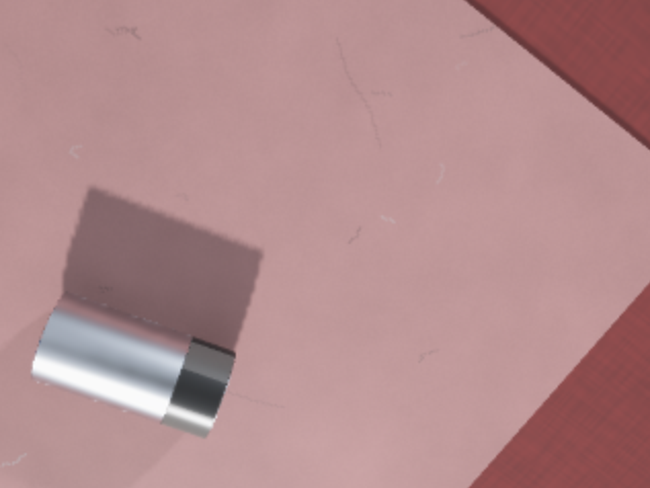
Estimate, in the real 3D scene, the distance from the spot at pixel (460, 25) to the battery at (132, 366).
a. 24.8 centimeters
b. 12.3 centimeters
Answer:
b.
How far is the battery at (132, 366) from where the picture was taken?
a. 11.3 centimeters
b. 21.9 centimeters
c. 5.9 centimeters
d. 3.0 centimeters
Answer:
b.
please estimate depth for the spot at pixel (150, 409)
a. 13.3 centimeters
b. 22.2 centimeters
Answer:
b.
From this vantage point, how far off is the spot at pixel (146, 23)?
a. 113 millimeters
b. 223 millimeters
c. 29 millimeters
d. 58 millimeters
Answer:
b.
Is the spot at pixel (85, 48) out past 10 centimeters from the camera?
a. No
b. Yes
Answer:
b.
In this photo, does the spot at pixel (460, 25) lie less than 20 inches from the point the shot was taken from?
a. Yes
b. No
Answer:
a.
